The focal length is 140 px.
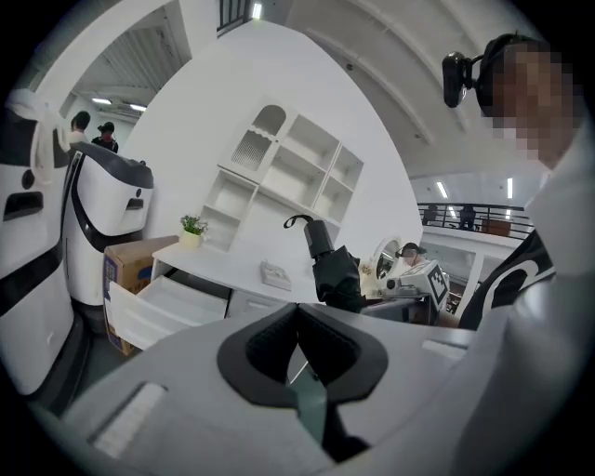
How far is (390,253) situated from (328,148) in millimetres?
1617

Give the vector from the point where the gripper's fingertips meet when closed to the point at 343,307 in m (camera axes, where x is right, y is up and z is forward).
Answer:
(0.049, -0.035, 0.050)

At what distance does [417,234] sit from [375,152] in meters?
1.622

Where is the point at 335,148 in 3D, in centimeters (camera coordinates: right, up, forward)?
(32.5, 76.7, 108.2)

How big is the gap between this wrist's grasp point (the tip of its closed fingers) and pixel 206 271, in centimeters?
62.4

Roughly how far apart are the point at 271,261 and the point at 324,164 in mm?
985

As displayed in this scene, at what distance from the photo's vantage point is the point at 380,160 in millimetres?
1521

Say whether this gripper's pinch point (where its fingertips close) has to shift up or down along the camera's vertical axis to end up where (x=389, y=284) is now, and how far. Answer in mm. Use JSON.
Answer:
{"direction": "down", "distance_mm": 38}

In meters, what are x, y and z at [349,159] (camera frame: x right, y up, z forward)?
(0.483, 0.725, 1.182)

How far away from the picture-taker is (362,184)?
1461 mm

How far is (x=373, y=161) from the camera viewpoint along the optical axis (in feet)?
4.852

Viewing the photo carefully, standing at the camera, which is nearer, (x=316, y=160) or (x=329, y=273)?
(x=329, y=273)

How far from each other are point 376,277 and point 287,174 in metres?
1.625

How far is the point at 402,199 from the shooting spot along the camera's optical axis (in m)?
1.749

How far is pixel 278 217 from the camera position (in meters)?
1.206

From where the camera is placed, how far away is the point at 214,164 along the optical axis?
97.0 centimetres

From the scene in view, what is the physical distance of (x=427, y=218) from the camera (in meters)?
3.692

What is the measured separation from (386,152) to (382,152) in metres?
0.096

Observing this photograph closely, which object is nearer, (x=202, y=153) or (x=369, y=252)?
(x=202, y=153)

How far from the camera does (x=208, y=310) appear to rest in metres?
0.583

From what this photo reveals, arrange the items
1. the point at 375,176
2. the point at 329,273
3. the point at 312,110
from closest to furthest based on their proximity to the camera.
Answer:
the point at 329,273
the point at 312,110
the point at 375,176

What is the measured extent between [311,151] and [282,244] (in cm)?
92.8

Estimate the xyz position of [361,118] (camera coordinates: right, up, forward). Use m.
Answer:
(0.789, 1.469, 1.353)

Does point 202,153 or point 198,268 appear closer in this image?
point 198,268

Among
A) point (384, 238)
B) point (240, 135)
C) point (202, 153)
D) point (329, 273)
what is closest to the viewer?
point (329, 273)

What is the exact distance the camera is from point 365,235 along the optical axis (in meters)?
1.582

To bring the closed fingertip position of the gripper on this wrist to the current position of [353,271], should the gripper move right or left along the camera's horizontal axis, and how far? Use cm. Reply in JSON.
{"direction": "right", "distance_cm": 6.4}
